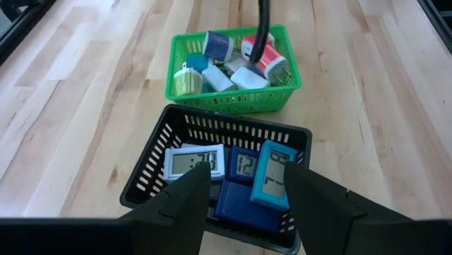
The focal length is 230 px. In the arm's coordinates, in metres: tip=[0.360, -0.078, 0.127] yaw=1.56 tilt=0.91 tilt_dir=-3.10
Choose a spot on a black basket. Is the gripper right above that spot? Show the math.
Black basket: pixel (185, 124)
Going straight down, the gripper lands at: (248, 218)
Gap right in the image ~ -0.067 m
Gap up in the image ~ 0.102 m
Image right, in the arm's axes = (cos(yaw), sin(yaw)) = (cos(1.56), sin(1.56)) = (0.011, 1.000)
Image up, in the arm's axes = (-sin(yaw), cos(yaw)) = (-1.000, 0.011)
Move = gap right * image right + gap up * image up = -0.067 * (0.011, 1.000) + 0.102 * (-1.000, 0.011) = (-0.103, -0.066) m
Target = tip + move = (0.360, -0.078) + (-0.103, -0.066) = (0.257, -0.144) m
Distance to move = sqrt((-0.103)**2 + (-0.066)**2) = 0.122 m
Lined up (within 0.02 m)? 0.122 >= 0.02, so no
